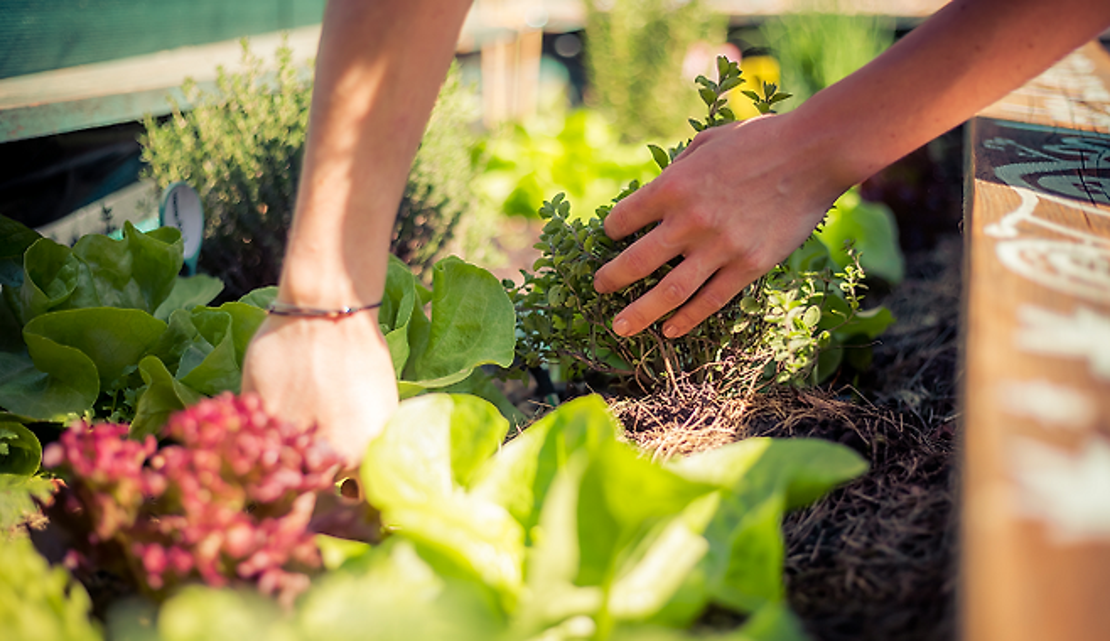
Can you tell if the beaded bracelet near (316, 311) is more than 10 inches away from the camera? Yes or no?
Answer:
Yes
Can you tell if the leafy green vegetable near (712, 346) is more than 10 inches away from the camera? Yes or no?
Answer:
Yes
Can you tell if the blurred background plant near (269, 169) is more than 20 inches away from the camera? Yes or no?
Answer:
Yes
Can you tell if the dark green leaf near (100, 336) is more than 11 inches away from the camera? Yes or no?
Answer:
Yes
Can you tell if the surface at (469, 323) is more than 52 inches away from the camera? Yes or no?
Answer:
No
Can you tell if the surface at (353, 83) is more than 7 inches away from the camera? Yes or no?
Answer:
Yes
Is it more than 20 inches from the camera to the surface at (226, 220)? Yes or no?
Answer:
Yes
